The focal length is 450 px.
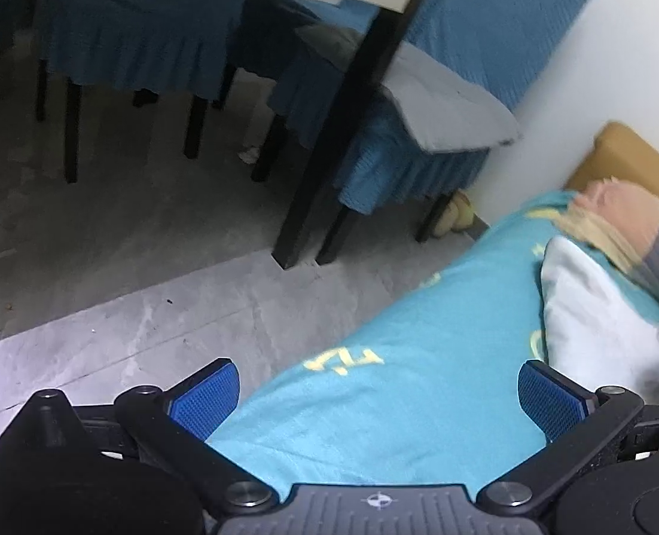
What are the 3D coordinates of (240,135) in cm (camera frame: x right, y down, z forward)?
(-26.7, -38.2, 124.4)

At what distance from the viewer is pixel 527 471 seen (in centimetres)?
6.4

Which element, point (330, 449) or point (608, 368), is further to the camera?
point (608, 368)

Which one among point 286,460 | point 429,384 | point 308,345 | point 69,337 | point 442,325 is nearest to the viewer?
point 286,460

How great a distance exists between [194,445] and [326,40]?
831mm

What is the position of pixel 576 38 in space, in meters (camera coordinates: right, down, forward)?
(0.644, -0.615, 0.936)

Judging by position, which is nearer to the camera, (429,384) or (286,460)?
(286,460)

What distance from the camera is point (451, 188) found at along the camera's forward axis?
40.24 inches

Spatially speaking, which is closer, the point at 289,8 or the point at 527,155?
the point at 289,8

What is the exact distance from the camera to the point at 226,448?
9.89 inches

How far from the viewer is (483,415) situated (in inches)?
12.62

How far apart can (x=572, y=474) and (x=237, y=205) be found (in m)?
1.016

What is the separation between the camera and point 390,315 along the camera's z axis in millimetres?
411

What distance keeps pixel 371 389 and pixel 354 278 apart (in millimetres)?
697

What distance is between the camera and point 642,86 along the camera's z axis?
851 millimetres

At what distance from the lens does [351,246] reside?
1.085 metres

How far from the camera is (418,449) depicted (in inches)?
11.04

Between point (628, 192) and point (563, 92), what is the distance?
0.487 meters

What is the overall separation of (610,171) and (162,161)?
106.8 cm

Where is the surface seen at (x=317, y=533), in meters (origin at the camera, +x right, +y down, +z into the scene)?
(-0.003, 0.036, 0.053)

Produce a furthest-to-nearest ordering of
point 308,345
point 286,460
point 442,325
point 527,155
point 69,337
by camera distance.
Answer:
point 527,155 → point 308,345 → point 69,337 → point 442,325 → point 286,460

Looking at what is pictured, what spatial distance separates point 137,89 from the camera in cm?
79.4

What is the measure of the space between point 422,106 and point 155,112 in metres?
0.819
